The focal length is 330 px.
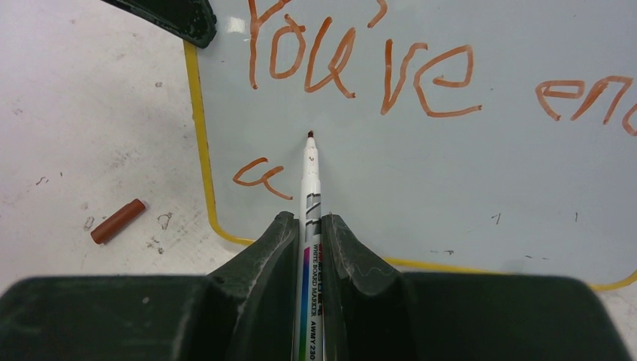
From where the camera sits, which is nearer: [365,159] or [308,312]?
[308,312]

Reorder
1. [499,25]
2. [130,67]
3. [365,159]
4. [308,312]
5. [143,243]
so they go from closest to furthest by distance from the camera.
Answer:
1. [308,312]
2. [499,25]
3. [365,159]
4. [143,243]
5. [130,67]

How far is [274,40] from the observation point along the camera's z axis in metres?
0.15

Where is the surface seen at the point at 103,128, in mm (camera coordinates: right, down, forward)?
(-197, -48, 299)

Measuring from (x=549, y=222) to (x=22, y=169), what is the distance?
408 millimetres

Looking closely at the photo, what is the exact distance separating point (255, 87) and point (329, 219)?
8.4 cm

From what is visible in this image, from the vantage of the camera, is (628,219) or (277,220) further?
(628,219)

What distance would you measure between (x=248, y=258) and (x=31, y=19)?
0.44 meters

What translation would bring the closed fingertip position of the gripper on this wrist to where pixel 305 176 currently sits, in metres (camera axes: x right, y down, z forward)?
(-0.002, -0.020, 0.009)

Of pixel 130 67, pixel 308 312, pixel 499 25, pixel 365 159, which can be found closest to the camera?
pixel 308 312

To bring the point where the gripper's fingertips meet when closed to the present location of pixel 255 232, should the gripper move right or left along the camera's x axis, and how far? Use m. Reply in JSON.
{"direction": "left", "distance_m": 0.041}

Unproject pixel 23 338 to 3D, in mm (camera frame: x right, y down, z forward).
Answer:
(-26, 14, 29)

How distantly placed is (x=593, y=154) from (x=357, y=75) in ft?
0.43

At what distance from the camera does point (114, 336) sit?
0.094 ft

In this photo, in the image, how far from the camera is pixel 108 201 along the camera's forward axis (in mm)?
269

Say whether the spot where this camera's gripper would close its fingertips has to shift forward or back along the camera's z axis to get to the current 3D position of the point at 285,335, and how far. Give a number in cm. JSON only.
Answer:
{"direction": "back", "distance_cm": 6.5}

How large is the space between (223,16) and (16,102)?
0.948 ft

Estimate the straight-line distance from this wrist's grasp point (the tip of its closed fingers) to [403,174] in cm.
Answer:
7.1

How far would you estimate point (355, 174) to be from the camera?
0.640 feet

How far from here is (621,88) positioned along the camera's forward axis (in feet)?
0.49

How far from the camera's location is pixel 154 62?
334mm

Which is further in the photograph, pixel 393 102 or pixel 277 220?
pixel 393 102

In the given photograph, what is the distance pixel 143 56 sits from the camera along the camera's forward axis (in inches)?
13.24

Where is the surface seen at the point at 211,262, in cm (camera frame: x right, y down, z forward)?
(-8.1, 6.3, 25.2)

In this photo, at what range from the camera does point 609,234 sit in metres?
0.20

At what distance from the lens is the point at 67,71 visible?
32.5 cm

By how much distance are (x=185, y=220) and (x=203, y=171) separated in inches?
3.11
